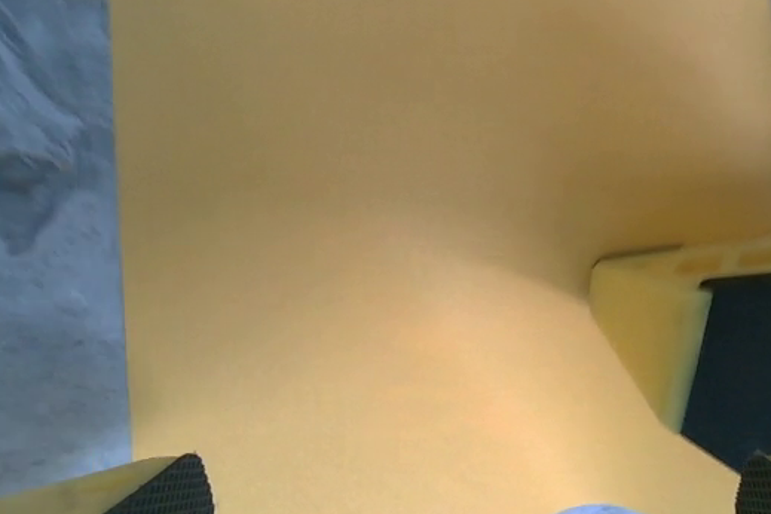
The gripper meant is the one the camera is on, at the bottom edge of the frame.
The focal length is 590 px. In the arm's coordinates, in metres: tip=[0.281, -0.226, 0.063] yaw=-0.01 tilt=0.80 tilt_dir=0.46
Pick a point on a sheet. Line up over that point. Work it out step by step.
Sheet: pixel (398, 210)
Spot straight below the gripper: (319, 406)
Offset right in the image ≈ 0.021 m
Offset up in the image ≈ 0.044 m
Image right, in the arm's axes = (cos(yaw), sin(yaw)) = (cos(-0.01), sin(-0.01)) = (1.000, -0.010)
Image up, in the arm's axes = (-sin(yaw), cos(yaw)) = (0.010, 1.000)
Move = offset right × image right + offset up × image up = 0.021 × (1.000, -0.010) + 0.044 × (0.010, 1.000) = (0.021, 0.044) m
New position = tip + move = (0.281, -0.226) + (0.021, 0.044) = (0.302, -0.182) m
Length of the move = √(0.021² + 0.044²) = 0.049 m
Lined up to begin with (within 0.02 m)? 0.049 ≥ 0.02, so no
